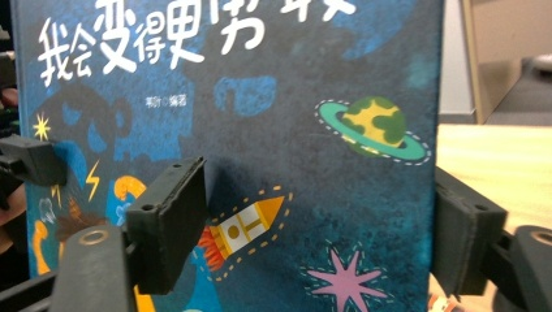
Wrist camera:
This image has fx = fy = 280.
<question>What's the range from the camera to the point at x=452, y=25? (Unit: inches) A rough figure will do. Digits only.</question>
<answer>49</answer>
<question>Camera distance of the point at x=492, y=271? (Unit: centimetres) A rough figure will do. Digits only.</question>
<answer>6</answer>
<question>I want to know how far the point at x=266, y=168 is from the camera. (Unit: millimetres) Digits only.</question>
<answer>84</answer>
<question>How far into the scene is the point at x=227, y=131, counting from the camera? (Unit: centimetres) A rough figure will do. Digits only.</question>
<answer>9</answer>
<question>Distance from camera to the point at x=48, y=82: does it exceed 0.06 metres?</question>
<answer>yes</answer>
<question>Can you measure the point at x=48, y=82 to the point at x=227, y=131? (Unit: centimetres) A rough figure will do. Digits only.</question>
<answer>12</answer>
